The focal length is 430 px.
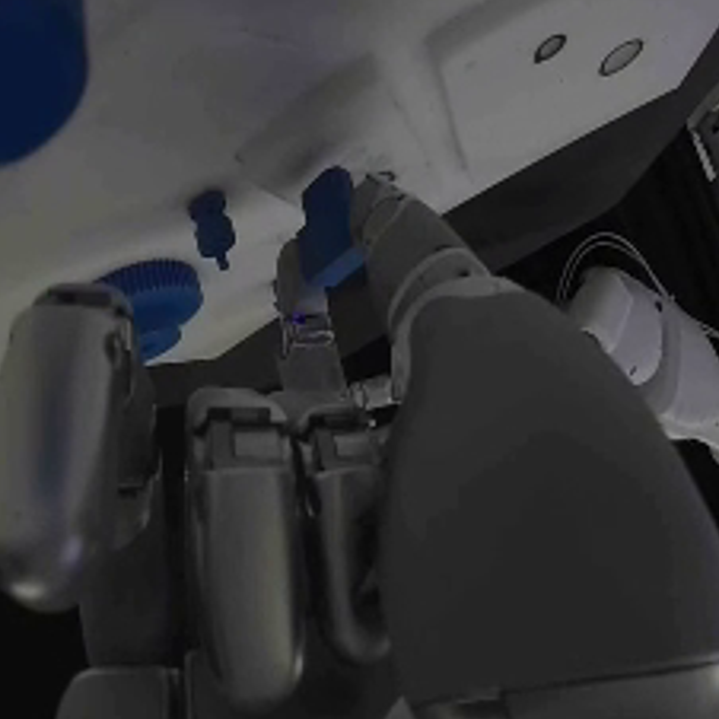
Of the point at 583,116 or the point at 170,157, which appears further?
the point at 583,116

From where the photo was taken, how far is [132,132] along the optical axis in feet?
0.327

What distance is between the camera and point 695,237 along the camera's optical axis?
101.1 centimetres

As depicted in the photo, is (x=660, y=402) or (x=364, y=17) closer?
(x=364, y=17)

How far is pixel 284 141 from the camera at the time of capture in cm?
12.6

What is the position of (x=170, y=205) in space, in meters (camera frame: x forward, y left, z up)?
(0.139, 0.067, 0.042)

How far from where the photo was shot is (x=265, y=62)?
3.97 inches

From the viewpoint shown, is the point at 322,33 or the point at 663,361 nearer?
the point at 322,33

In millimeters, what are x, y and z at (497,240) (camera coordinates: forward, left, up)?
(425, -144, 100)

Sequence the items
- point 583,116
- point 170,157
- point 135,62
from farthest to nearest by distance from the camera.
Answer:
point 583,116
point 170,157
point 135,62

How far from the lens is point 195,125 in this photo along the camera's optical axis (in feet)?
0.364

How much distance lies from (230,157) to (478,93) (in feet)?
0.299

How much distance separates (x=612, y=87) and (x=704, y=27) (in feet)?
0.200

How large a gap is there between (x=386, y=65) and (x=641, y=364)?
1.052ft

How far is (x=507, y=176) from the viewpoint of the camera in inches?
9.87

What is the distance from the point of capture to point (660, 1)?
0.116 meters

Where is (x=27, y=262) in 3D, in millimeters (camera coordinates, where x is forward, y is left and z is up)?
(119, 113, 25)

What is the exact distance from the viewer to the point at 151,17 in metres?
0.072

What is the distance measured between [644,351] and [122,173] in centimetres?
38.2

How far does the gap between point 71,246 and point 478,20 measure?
0.475ft

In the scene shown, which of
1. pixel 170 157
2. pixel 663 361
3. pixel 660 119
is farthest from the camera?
pixel 663 361

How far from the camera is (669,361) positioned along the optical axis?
33.5 cm

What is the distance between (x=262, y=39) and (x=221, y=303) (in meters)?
0.169
